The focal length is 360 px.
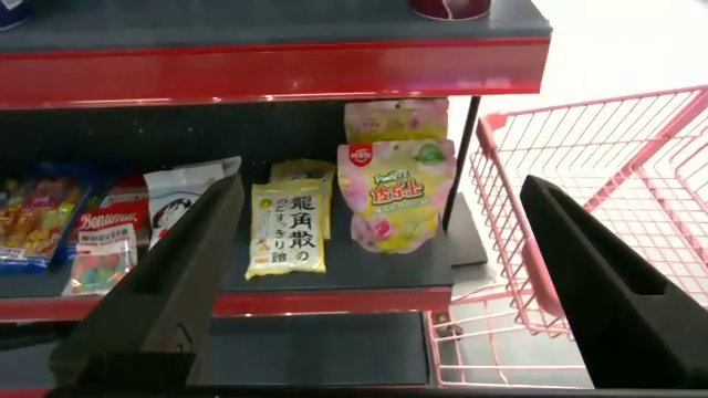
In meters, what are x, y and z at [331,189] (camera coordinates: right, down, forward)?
(-0.038, -0.019, 0.702)

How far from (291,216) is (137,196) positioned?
301 millimetres

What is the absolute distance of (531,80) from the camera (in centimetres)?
27.0

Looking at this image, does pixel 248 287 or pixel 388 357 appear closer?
pixel 248 287

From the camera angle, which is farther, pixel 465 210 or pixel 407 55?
pixel 465 210

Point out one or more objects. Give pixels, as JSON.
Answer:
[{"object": "cart", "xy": [647, 212]}]

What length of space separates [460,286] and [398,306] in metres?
0.58

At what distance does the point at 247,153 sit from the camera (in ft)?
2.44

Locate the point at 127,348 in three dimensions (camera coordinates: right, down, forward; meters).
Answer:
(-0.039, 0.026, 0.063)

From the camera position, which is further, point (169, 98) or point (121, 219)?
point (121, 219)

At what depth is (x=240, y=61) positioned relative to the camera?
26.3 cm

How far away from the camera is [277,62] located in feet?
0.86

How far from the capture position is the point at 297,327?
0.94m

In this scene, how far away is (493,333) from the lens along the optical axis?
102.1 cm

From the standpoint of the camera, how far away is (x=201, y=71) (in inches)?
10.47

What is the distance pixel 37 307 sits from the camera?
59.8 cm

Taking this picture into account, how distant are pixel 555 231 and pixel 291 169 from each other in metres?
0.66
